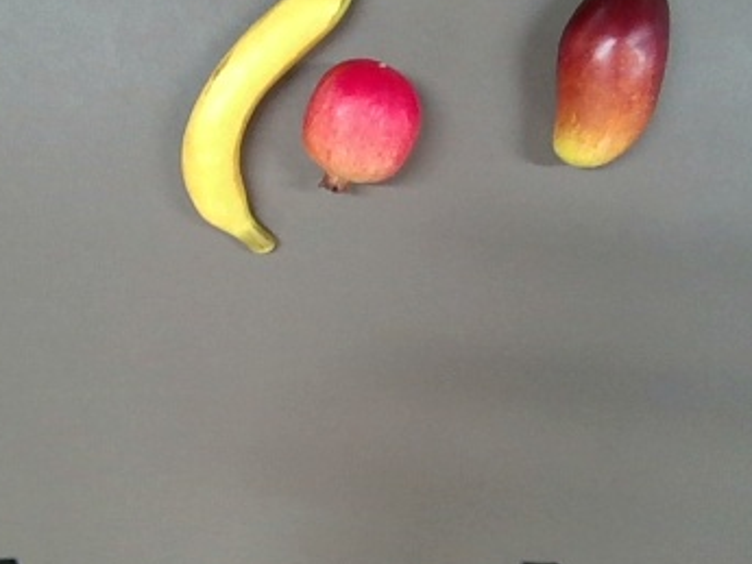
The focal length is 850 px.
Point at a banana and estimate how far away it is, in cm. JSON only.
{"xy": [312, 7], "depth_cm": 54.1}
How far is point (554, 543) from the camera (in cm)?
65.2
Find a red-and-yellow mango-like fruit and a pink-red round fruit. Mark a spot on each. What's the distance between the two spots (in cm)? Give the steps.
Red-and-yellow mango-like fruit: at (613, 48), depth: about 51.4 cm
Pink-red round fruit: at (362, 125), depth: about 51.8 cm
Offset in the image plane: about 16.0 cm
Depth offset = 51.8 - 51.4 = 0.4 cm
Distance = sqrt(offset in the image plane^2 + depth offset^2) = sqrt(16.0^2 + 0.4^2) = 16.0 cm
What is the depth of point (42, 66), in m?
0.588
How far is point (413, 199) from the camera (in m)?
0.598
